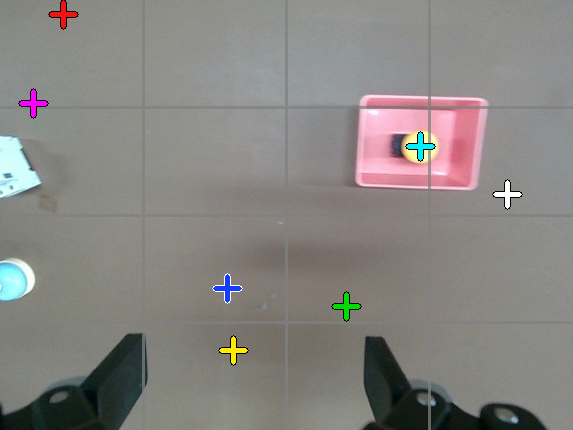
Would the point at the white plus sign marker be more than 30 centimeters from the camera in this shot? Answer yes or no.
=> Yes
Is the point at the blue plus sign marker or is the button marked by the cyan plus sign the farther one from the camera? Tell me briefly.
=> Probably the point at the blue plus sign marker.
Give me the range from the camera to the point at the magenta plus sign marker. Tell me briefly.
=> Estimated at 52.4 centimeters.
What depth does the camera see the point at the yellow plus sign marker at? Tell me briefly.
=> Maybe 59.6 centimeters.
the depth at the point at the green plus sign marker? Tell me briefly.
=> Roughly 57.1 centimeters.
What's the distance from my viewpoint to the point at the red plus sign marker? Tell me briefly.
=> About 49.7 centimeters from the camera.
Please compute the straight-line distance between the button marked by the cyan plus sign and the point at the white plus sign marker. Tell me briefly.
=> Roughly 18.5 centimeters.
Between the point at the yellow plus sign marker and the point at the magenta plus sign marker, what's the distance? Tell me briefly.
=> It's about 47.6 centimeters.
